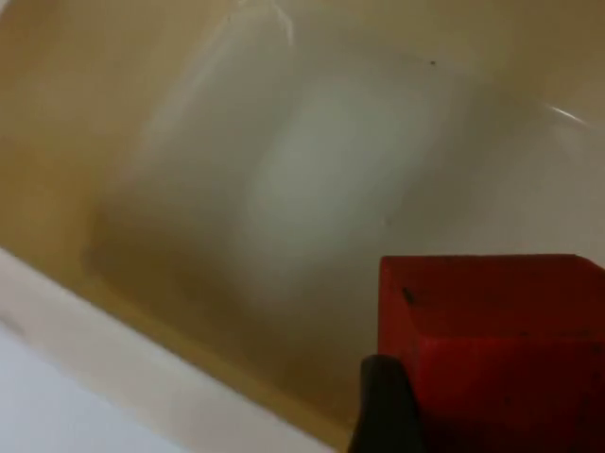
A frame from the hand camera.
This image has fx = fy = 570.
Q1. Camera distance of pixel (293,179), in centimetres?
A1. 33.1 cm

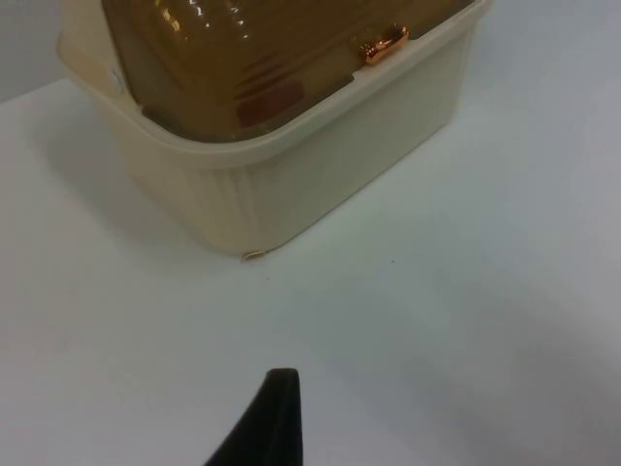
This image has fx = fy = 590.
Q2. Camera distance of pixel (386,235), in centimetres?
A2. 50.1 cm

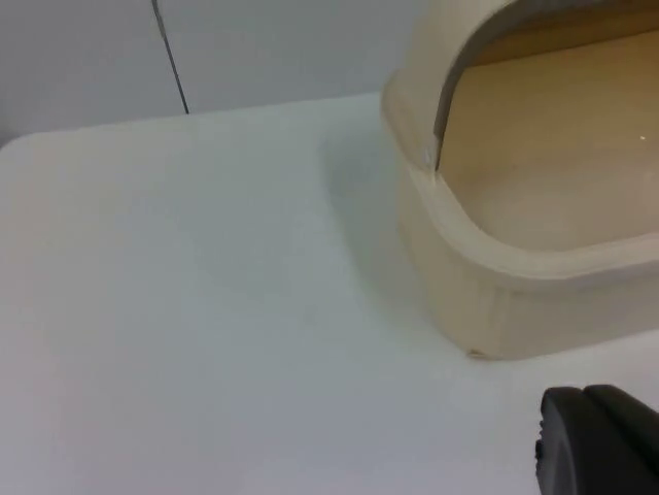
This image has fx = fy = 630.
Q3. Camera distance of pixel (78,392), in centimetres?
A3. 50.1 cm

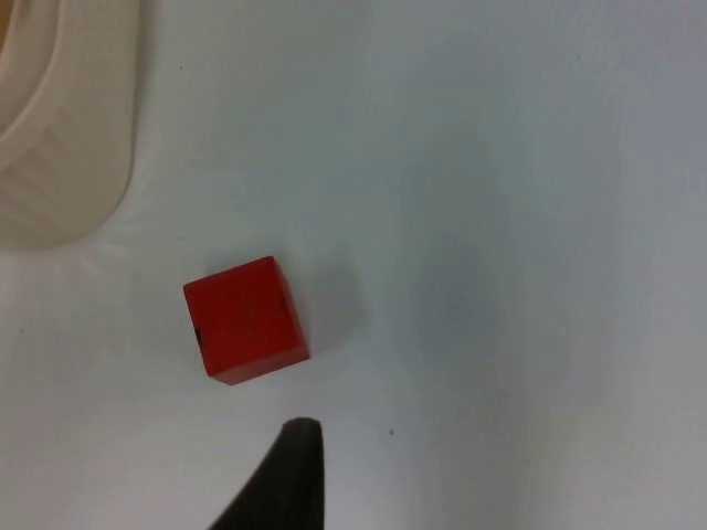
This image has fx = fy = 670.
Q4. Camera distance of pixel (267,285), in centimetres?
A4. 34.3 cm

